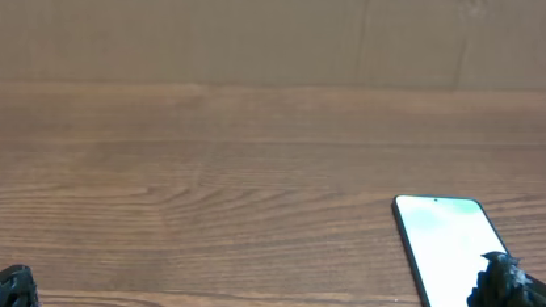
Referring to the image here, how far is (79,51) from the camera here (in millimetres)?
582

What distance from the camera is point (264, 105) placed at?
55.5 centimetres

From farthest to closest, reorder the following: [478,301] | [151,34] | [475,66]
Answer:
[475,66] → [151,34] → [478,301]

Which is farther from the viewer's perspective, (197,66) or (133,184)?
(197,66)

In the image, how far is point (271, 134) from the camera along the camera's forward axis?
0.49m

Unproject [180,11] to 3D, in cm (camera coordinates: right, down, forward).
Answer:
(-12.5, -19.2, 56.1)

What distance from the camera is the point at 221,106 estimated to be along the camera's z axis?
54.9cm

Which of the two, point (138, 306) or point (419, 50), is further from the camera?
point (419, 50)

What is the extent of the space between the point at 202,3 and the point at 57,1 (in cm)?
19.7

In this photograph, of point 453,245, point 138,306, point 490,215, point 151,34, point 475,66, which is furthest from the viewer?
point 475,66

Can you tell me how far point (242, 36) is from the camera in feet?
1.92

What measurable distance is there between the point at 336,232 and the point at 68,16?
46.1 cm

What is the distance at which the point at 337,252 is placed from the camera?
34.1cm

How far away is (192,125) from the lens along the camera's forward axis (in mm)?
504

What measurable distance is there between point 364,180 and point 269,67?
0.837ft

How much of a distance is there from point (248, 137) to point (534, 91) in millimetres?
437

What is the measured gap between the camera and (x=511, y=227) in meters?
0.38

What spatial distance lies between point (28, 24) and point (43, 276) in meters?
0.41

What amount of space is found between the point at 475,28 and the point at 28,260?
599 millimetres

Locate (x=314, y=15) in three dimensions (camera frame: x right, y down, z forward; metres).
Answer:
(0.055, -0.187, 0.575)

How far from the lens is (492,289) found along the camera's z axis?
9.3 cm

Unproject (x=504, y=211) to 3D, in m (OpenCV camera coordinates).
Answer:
(0.205, 0.052, 0.395)
